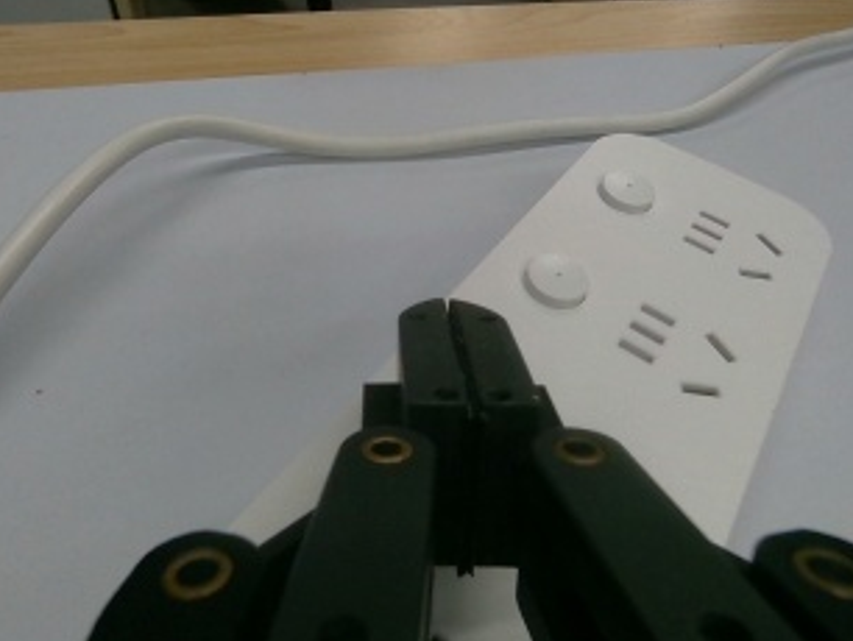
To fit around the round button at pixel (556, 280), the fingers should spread 0.014 meters.
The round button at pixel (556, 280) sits 0.136 meters from the camera.
